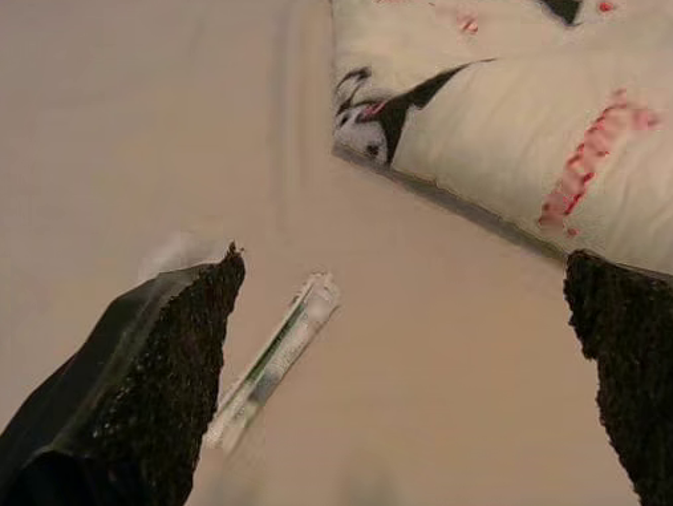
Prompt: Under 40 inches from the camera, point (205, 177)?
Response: yes

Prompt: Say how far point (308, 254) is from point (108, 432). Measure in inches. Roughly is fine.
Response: 16 inches

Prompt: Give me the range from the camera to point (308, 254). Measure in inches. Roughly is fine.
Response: 18 inches

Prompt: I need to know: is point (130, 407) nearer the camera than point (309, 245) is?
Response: yes

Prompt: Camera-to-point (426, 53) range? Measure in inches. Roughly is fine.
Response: 22 inches

